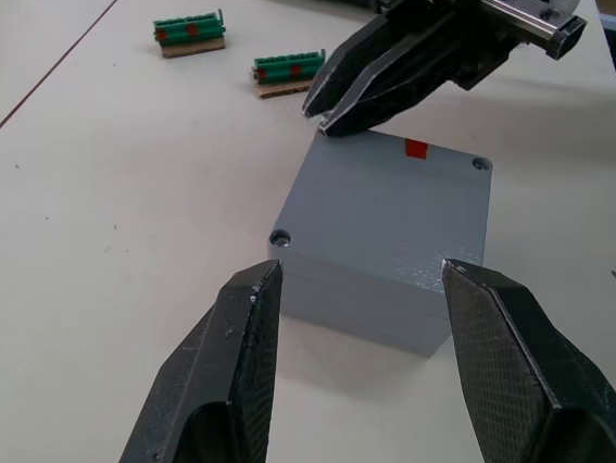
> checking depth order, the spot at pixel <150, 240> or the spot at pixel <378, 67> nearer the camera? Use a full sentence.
The nearer to the camera, of the spot at pixel <150, 240> and the spot at pixel <378, 67>, is the spot at pixel <378, 67>.
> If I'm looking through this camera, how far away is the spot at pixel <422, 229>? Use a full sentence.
The distance between the camera and the spot at pixel <422, 229> comes out to 155 mm.
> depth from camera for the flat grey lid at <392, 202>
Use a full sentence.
Measured from the camera, the flat grey lid at <392, 202> is 162 mm away.
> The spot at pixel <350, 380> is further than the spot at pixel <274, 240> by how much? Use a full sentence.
Seen from the camera, the spot at pixel <350, 380> lies further off than the spot at pixel <274, 240> by about 28 mm.
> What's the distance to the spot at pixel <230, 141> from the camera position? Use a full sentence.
Relative to the camera, the spot at pixel <230, 141> sits at a depth of 257 mm.
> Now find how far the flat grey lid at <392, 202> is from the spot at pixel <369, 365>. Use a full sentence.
distance from the spot at pixel <369, 365> to the flat grey lid at <392, 202> is roughly 73 mm
